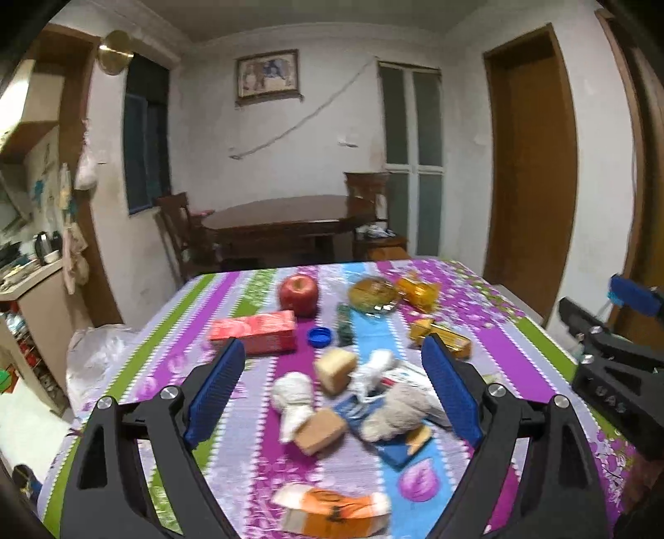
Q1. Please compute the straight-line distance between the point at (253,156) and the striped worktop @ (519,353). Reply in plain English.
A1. As the crow flies, the point at (253,156) to the striped worktop @ (519,353) is 2.39 meters.

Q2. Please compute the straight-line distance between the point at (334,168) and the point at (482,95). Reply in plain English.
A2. As the crow flies, the point at (334,168) to the point at (482,95) is 1.58 meters.

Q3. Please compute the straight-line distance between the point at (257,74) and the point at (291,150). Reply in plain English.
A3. As the crow flies, the point at (257,74) to the point at (291,150) is 0.88 meters.

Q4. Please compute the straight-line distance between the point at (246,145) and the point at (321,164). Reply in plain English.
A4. As the crow flies, the point at (246,145) to the point at (321,164) is 0.73 meters.

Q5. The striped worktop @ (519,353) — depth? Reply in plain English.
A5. From the lens, the striped worktop @ (519,353) is about 0.30 meters away.

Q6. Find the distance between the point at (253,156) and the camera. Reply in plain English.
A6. The point at (253,156) lies at roughly 2.09 meters from the camera.

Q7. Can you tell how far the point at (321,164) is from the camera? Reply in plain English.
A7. The estimated depth of the point at (321,164) from the camera is 2.17 meters.

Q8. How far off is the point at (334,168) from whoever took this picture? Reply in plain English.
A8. The estimated depth of the point at (334,168) from the camera is 2.19 meters.

